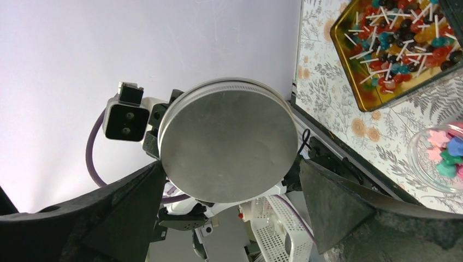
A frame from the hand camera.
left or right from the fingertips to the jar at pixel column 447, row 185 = Right
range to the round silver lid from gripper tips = 2.5 cm
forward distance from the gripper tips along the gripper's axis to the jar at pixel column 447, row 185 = 7.6 cm
